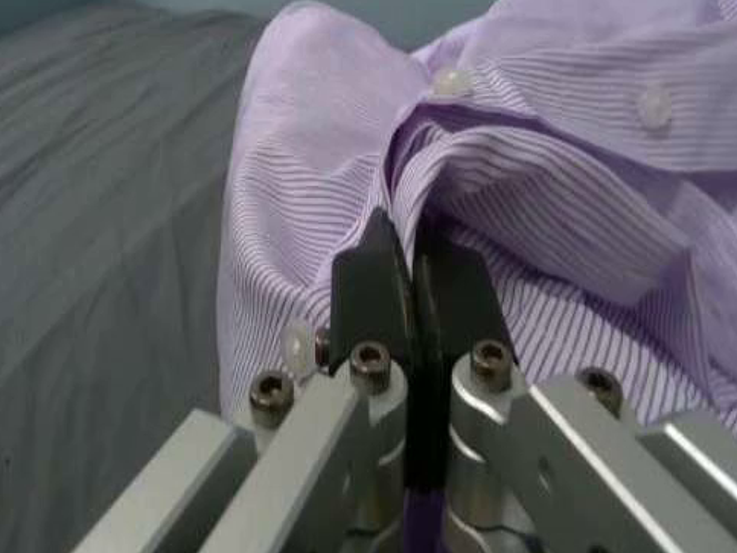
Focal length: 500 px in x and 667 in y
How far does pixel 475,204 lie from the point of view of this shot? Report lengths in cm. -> 14.1
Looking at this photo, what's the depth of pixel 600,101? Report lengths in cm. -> 15.6
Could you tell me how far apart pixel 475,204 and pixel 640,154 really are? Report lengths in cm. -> 5.6
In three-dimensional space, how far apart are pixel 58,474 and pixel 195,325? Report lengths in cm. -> 9.6
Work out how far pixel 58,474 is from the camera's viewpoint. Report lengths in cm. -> 27.5
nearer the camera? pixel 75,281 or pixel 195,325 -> pixel 195,325
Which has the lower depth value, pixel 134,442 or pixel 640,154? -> pixel 640,154
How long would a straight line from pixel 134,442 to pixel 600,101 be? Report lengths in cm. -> 25.5
